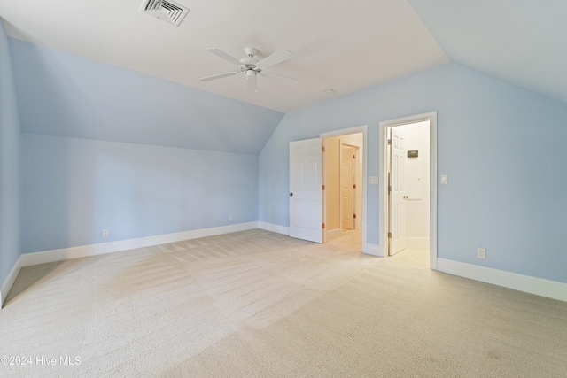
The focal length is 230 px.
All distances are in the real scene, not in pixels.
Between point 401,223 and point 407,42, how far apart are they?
2866 mm

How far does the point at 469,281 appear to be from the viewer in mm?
2840

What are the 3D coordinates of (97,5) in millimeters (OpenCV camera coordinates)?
(-1658, -1631, 2006)

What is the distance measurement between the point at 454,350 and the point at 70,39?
4.71 m

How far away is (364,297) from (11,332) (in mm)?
3241

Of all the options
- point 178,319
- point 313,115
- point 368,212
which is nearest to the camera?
point 178,319

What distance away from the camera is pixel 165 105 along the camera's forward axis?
12.9 feet

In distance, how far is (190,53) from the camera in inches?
109

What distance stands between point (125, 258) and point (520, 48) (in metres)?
5.54

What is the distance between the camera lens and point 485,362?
1.58 metres

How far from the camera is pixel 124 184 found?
14.1ft

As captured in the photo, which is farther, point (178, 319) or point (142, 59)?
point (142, 59)

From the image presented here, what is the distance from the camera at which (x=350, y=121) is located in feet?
13.5

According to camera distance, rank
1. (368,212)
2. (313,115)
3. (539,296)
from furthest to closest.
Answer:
(313,115), (368,212), (539,296)

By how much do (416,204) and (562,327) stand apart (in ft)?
8.46

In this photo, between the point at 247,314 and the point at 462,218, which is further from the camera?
the point at 462,218

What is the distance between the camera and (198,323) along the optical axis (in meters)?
2.02

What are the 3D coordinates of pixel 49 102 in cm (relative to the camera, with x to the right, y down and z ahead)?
(-338, -125, 325)

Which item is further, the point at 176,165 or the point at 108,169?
the point at 176,165

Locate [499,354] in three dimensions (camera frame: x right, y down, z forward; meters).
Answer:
(1.58, 1.21, 1.65)

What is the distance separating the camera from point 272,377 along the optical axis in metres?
1.45

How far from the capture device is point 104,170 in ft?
13.4

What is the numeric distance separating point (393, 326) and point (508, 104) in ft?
9.33
